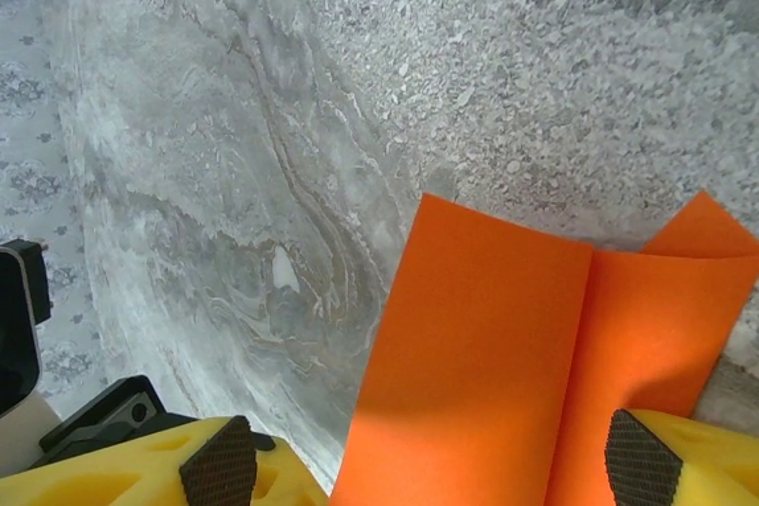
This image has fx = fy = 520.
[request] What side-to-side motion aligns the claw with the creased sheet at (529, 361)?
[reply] Right 17 mm
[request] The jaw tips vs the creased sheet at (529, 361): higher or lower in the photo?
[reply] Lower
